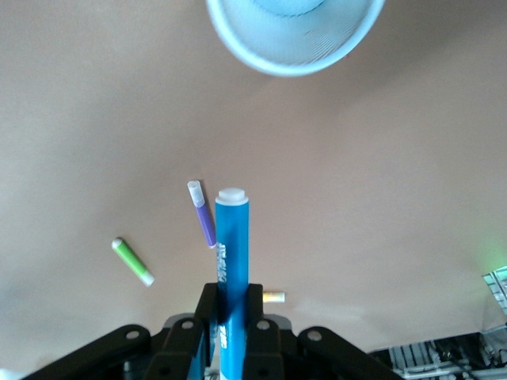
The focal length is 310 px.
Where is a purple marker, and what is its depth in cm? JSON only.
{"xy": [194, 186], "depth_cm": 38.9}
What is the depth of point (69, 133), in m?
0.346
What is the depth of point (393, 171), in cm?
36.2
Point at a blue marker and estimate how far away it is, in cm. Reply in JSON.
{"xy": [231, 202], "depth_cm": 13.6}
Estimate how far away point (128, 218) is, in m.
0.453
